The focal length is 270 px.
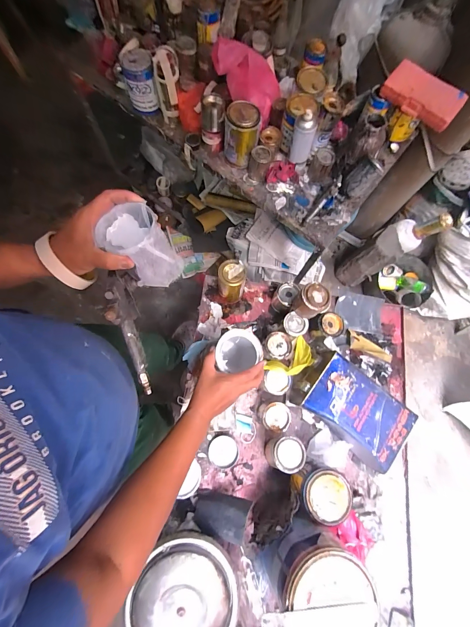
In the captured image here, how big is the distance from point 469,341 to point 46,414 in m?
2.018

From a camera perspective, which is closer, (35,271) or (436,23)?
(35,271)

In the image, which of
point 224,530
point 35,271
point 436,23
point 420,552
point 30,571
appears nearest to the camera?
point 30,571

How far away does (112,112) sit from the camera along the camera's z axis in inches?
47.89

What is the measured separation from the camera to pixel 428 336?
152.8cm

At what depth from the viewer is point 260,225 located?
132.9 centimetres

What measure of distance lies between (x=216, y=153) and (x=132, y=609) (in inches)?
45.99

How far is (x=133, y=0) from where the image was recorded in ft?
3.147

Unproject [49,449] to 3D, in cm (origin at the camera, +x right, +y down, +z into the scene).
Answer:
(-18.1, 13.3, 26.1)

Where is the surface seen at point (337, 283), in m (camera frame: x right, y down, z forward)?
(0.591, -0.175, 1.545)

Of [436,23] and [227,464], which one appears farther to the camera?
[436,23]

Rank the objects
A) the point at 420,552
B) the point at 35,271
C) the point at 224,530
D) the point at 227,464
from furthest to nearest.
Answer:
the point at 420,552 → the point at 227,464 → the point at 224,530 → the point at 35,271

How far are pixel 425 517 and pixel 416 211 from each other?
1.620 metres

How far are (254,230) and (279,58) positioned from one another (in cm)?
62.5

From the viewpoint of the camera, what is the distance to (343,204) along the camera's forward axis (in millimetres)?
861

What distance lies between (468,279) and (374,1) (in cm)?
114.4

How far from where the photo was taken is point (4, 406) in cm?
24.1

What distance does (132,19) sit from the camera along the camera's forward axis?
953 mm

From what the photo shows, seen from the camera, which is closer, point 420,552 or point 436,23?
point 436,23

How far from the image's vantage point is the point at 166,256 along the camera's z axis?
1.250 feet

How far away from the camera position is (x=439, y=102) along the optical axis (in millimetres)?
785

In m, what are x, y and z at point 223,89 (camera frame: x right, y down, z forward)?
(-0.037, -0.711, 0.850)

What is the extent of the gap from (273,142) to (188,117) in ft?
0.949
